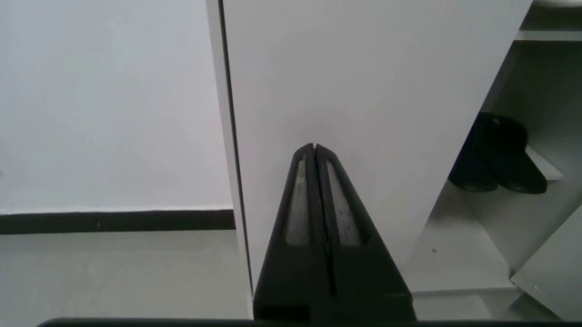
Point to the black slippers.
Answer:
column 499, row 155
